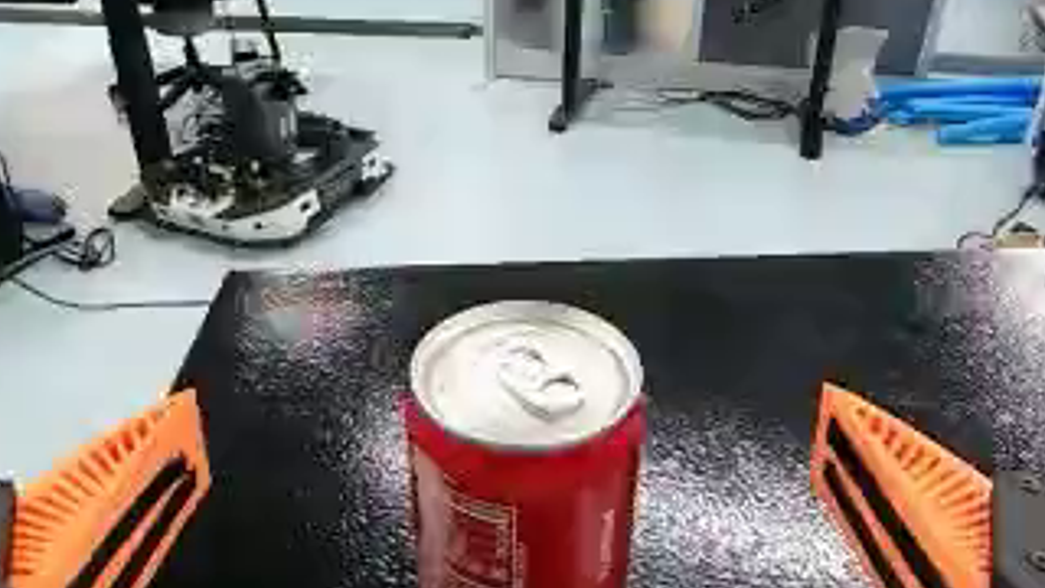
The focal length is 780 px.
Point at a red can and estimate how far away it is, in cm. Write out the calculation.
Pixel: (504, 573)
Edge pixels: (412, 509), (630, 525)
Size in the image = √((630 − 412)² + (525 − 509)²) = 219 px
Actual size ≈ 5.2 cm
Distance from the camera = focal length × actual size ÷ size in the image = 780 × 5.2 ÷ 219 = 18.5 cm
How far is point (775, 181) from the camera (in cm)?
248.7
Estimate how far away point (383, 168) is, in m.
2.414
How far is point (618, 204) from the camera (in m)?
2.342
